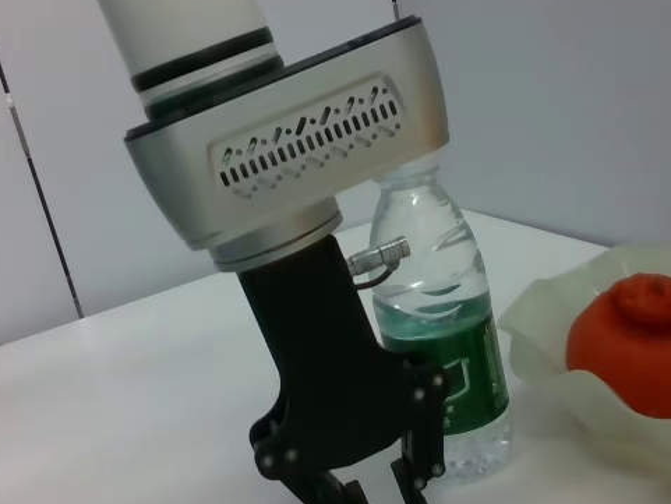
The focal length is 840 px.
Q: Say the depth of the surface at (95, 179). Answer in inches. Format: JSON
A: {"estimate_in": 33.2}
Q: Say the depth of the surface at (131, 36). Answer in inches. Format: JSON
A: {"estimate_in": 11.4}
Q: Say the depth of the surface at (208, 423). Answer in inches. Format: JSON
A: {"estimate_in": 22.2}
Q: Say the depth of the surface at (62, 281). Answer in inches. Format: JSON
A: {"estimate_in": 33.7}
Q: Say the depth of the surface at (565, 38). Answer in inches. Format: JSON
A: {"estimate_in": 26.9}
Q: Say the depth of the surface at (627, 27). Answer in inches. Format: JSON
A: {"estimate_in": 24.4}
